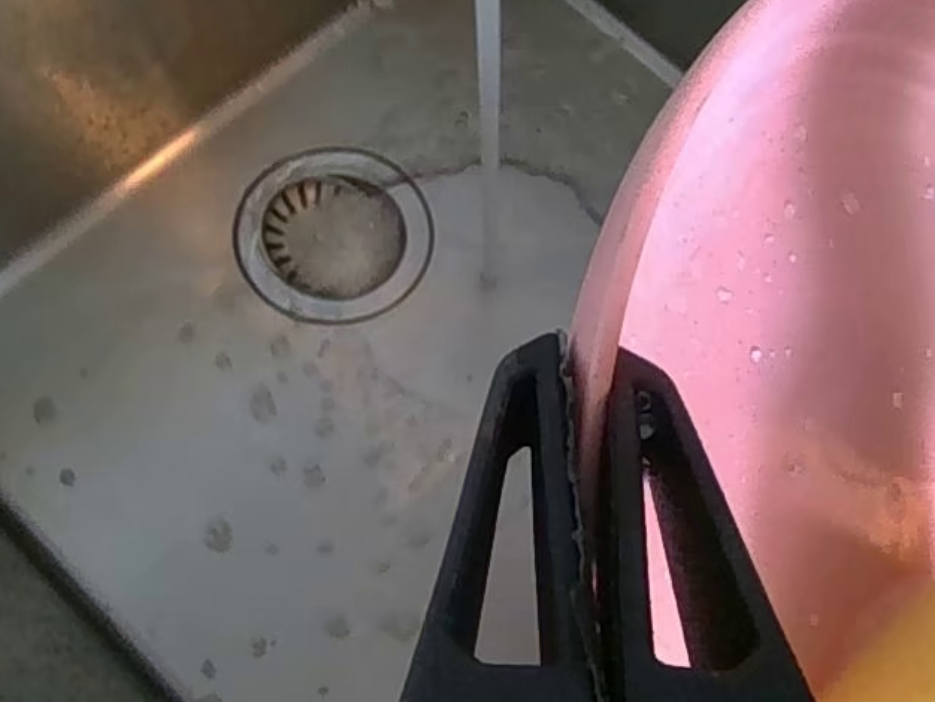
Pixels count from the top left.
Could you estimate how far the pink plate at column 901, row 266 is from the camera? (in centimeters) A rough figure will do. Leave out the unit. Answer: 20
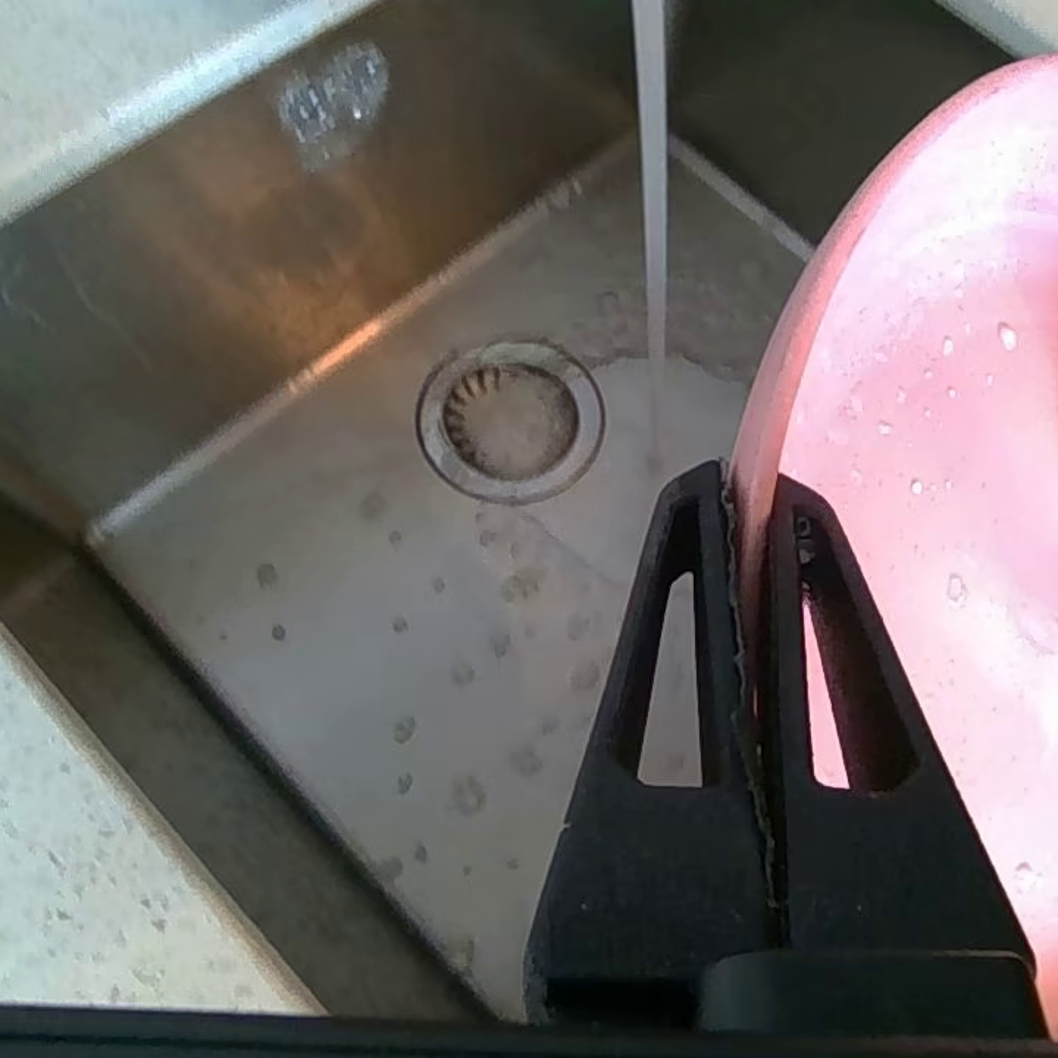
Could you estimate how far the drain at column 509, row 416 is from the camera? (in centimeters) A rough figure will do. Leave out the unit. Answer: 62
